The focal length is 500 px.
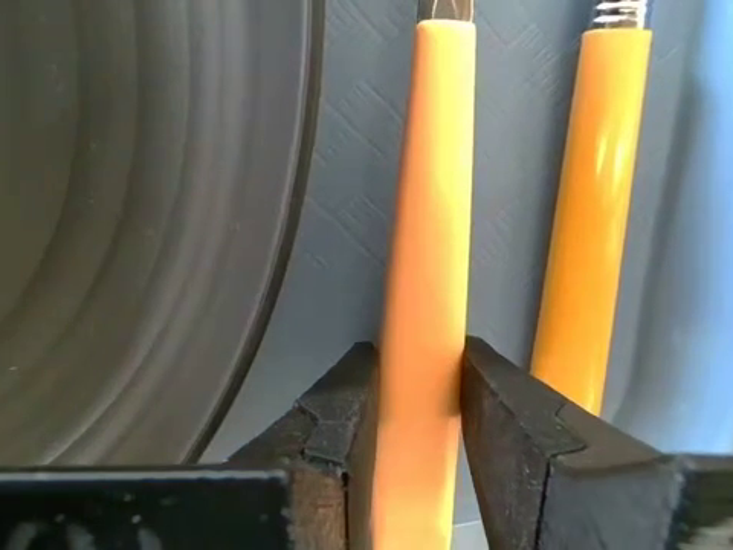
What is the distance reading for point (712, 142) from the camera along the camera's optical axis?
0.339 feet

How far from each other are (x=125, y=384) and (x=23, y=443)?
0.03m

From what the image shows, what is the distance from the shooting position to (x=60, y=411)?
0.374 ft

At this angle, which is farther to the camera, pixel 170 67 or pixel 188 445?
pixel 188 445

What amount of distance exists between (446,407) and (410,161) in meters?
0.05

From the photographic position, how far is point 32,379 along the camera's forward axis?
0.11 m

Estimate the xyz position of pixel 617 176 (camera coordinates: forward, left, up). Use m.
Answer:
(0.102, -0.052, 0.020)

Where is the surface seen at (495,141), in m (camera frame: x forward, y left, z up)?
(0.105, -0.028, 0.029)

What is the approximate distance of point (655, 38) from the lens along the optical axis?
0.332 ft

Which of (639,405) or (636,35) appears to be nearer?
(636,35)

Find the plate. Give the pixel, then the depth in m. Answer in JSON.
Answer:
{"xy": [57, 229], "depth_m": 0.100}

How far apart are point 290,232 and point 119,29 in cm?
5.0

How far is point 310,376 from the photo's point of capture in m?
0.12

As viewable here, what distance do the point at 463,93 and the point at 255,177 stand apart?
0.146ft

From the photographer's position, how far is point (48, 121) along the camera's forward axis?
3.72 inches

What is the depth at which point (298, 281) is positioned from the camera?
110 mm

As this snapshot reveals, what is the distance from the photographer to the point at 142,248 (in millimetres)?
105
